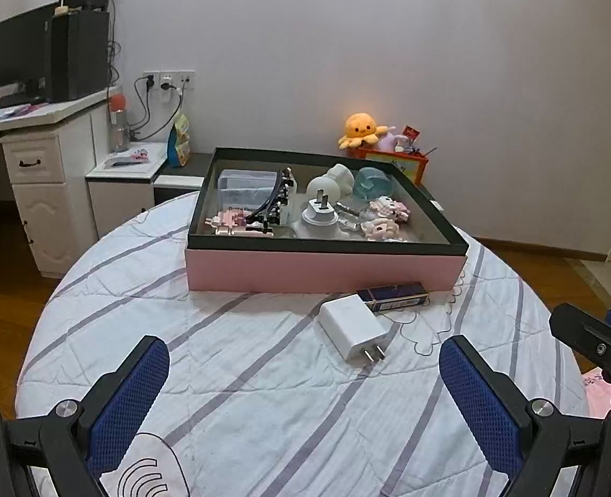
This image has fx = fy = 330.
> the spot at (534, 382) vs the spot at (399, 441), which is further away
The spot at (534, 382)
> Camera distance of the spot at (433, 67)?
50.7 inches
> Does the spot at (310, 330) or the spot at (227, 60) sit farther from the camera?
The spot at (227, 60)
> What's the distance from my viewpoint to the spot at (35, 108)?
33.6 inches
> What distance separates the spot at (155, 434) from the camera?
6.6 inches
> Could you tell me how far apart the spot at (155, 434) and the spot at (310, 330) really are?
6.0 inches
